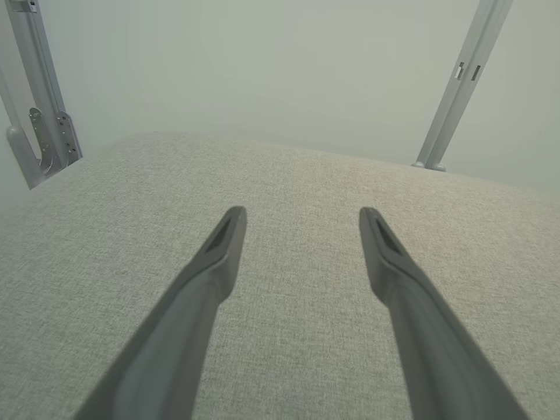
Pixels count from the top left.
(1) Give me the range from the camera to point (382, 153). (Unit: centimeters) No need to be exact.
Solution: It's 74 centimeters away.
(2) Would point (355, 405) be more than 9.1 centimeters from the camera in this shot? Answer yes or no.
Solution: yes
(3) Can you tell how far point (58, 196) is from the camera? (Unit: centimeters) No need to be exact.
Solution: Approximately 27 centimeters.
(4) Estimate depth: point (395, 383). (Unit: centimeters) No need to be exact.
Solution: Depth: 17 centimeters.
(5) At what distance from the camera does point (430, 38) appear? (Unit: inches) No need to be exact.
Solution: 22 inches, roughly.
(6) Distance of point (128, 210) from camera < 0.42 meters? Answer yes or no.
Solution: yes
